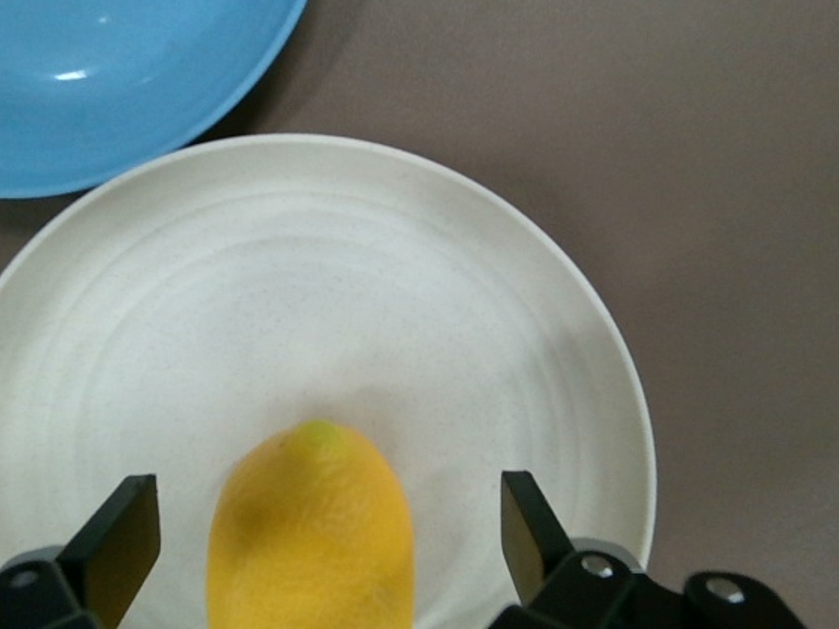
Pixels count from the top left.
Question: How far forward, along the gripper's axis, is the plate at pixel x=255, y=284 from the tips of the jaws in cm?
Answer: 3.8 cm

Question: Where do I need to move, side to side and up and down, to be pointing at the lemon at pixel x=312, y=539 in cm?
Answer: 0.4 cm to the left and 1.0 cm down

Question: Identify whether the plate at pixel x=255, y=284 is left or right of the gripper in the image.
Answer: left

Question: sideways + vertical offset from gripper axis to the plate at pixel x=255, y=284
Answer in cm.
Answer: 2.7 cm to the left and 5.1 cm up

